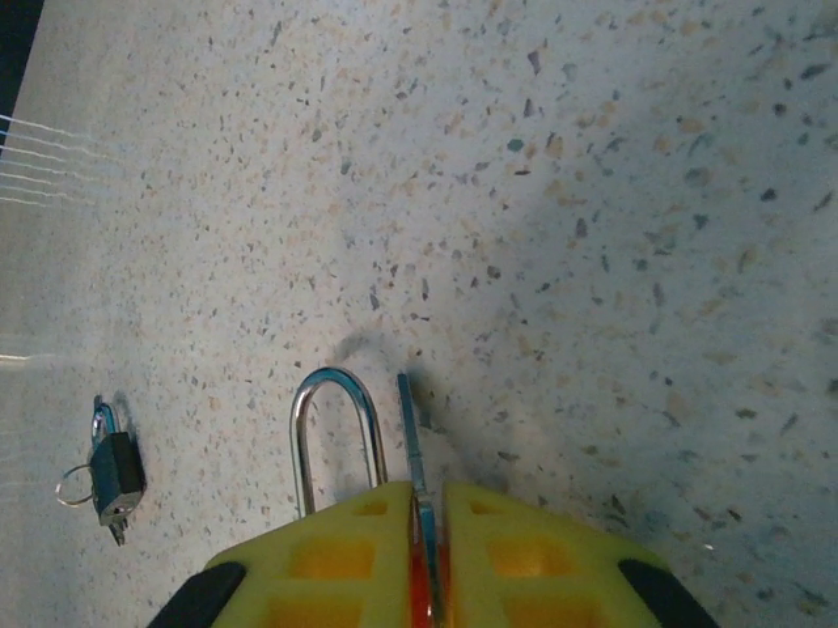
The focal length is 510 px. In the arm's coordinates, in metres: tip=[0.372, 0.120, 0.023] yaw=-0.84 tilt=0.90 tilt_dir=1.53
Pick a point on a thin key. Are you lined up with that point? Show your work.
Thin key: pixel (411, 438)
Where the gripper would land, going straight down: (469, 497)
Error right in the picture ≈ -0.008 m
Error up in the picture ≈ 0.012 m
Picture right, in the arm's axes = (cos(yaw), sin(yaw)) = (cos(-0.84), sin(-0.84)) = (0.667, -0.745)
Picture up, in the arm's axes = (-sin(yaw), cos(yaw)) = (0.745, 0.667)
Move = error right * picture right + error up * picture up = -0.008 * (0.667, -0.745) + 0.012 * (0.745, 0.667) = (0.004, 0.014) m
Goal = tip + move = (0.372, 0.120) + (0.004, 0.014) = (0.376, 0.134) m
Length of the move = sqrt(0.004^2 + 0.014^2) = 0.015 m
Lined up (within 0.02 m)? 0.015 < 0.02, so yes
